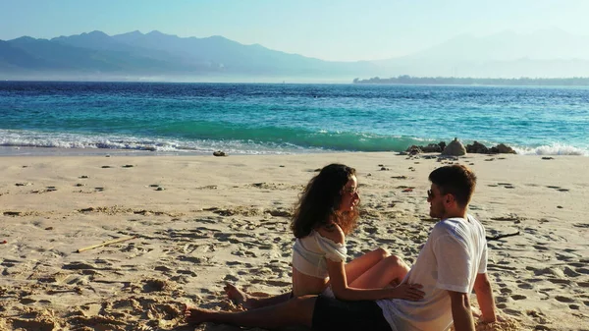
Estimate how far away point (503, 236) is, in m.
5.773
